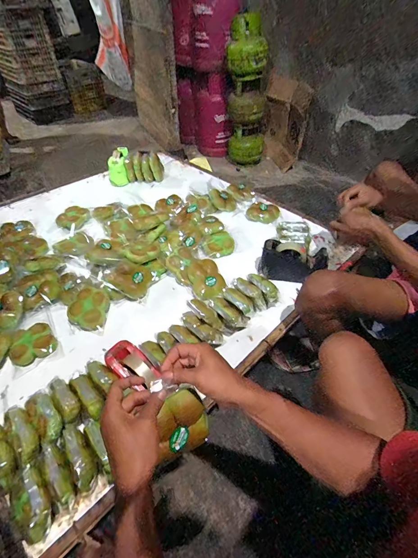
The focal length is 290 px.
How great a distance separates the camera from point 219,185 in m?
1.248

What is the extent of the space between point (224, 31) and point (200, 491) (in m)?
2.243

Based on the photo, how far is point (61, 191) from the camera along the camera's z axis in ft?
4.453

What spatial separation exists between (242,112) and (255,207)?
1.165 metres

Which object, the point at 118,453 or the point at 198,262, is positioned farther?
the point at 198,262

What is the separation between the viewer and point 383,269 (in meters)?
0.865

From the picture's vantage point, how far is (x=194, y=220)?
1.070m

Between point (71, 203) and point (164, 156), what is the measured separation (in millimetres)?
567

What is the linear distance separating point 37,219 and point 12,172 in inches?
45.88

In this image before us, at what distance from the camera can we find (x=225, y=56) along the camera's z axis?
1794 mm

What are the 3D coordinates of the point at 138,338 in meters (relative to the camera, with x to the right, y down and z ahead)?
(-0.192, 0.160, 0.788)

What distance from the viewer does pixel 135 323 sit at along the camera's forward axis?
0.824 meters

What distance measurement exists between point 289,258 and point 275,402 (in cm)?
54.6

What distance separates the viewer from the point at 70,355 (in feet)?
2.455

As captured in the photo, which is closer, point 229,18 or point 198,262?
point 198,262

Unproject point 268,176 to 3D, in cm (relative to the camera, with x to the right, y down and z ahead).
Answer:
(42.8, -73.7, 210.2)

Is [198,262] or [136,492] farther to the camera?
[198,262]

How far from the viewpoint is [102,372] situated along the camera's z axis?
618mm

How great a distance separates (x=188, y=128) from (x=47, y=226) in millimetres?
1569

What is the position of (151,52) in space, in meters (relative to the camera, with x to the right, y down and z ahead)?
(-0.361, -1.425, 1.828)

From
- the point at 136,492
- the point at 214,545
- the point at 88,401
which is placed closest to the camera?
the point at 136,492

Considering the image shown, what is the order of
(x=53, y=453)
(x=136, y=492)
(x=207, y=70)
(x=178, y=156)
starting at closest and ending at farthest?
(x=136, y=492), (x=53, y=453), (x=178, y=156), (x=207, y=70)

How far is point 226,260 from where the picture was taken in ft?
3.544
